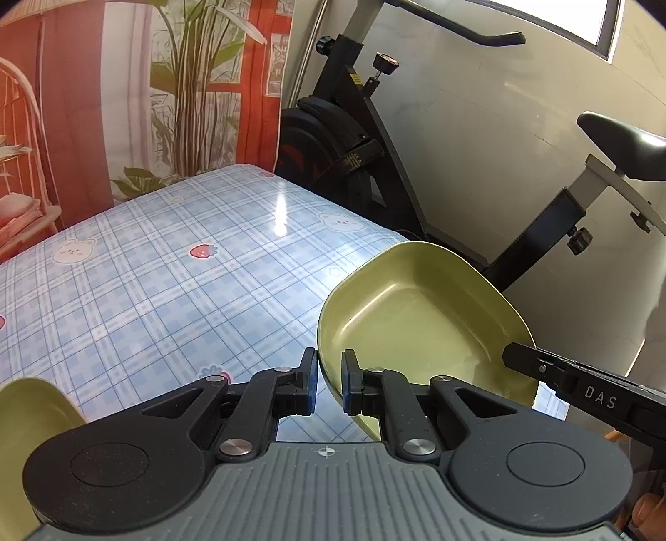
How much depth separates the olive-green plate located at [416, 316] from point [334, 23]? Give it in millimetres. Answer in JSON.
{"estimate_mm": 589}
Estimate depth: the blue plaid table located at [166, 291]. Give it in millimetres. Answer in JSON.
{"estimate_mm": 271}
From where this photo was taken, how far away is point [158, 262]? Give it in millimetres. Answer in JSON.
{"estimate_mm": 296}
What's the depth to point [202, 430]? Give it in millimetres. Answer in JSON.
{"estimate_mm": 68}
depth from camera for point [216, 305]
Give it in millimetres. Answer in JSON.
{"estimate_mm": 273}
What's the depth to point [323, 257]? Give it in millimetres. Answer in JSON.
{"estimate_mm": 347}
